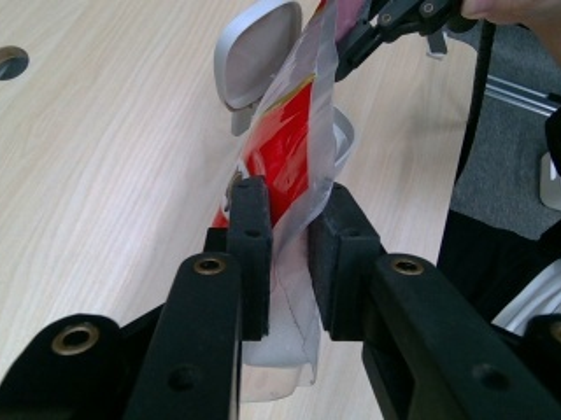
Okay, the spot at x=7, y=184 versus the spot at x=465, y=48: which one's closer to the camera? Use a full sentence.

In the depth comparison of the spot at x=7, y=184 and the spot at x=465, y=48, the closer one is the spot at x=7, y=184.

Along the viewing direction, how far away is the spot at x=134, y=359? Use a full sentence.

The camera sees the spot at x=134, y=359 at a depth of 6.5 cm.

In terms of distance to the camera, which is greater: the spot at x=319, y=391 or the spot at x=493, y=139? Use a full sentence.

Given the spot at x=319, y=391 and the spot at x=493, y=139, the farther one from the lens is the spot at x=493, y=139.

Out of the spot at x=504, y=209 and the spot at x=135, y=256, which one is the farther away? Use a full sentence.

Of the pair the spot at x=504, y=209 and the spot at x=135, y=256, the one farther out is the spot at x=504, y=209.

